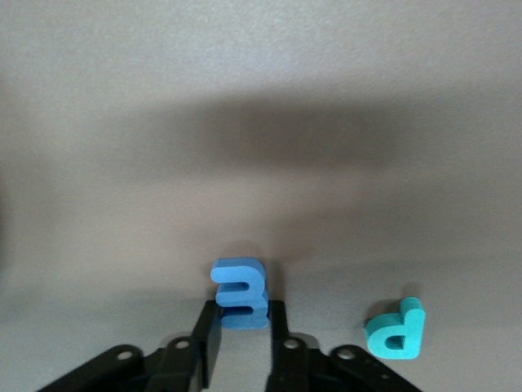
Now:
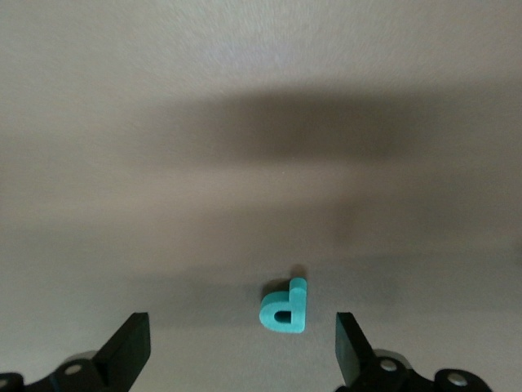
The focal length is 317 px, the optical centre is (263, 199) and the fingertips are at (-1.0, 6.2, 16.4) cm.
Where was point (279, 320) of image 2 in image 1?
[389, 346]
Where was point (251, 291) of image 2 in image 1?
[354, 315]
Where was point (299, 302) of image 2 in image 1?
[416, 325]
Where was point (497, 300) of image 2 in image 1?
out of view
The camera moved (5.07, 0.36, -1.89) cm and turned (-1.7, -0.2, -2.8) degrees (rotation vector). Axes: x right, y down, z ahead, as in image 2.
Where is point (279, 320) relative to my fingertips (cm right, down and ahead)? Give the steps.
Same point in image 1: (389, 346)
Lens distortion: small
With the camera's turn undone = (389, 346) rotated by (1.7, 0.2, 2.8) degrees = (382, 341)
Shift in x = 382 - 279 = 103 px
Pixels from centre = 382 - 263 = 119 px
Depth = (focal length * move right - pixels from centre * move ahead) / shift = (317 * 5.07 - 119 * (-1.89)) / 103 = (1607.19 - (-224.91)) / 103 = 1832.1 / 103 = 17.8 cm
Right of the camera = (x - centre x) * depth / focal length = (279 - 263) * 17.8 / 317 = 0.9 cm
Down from the camera = (y - centre y) * depth / focal length = (320 - 199) * 17.8 / 317 = 6.8 cm
From the fingertips = (right, down, depth) - fingertips = (0.9, 6.8, 17.8) - (-1.0, 6.2, 16.4) = (1.9, 0.6, 1.4) cm
Between the fingers? maybe
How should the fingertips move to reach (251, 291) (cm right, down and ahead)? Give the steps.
Same point in image 1: (354, 315)
Lens distortion: small
With the camera's turn undone = (354, 315) rotated by (1.7, 0.2, 2.8) degrees = (349, 309)
Shift in x = 349 - 251 = 98 px
Pixels from centre = 349 - 263 = 86 px
Depth = (focal length * move right - pixels from centre * move ahead) / shift = (317 * 5.07 - 86 * (-1.89)) / 98 = (1607.19 - (-162.54)) / 98 = 1769.73 / 98 = 18.1 cm
Right of the camera = (x - centre x) * depth / focal length = (251 - 263) * 18.1 / 317 = -0.7 cm
Down from the camera = (y - centre y) * depth / focal length = (291 - 199) * 18.1 / 317 = 5.3 cm
From the fingertips = (right, down, depth) - fingertips = (-0.7, 5.3, 18.1) - (-1.0, 6.2, 16.4) = (0.3, -0.9, 1.7) cm
Between the fingers? no
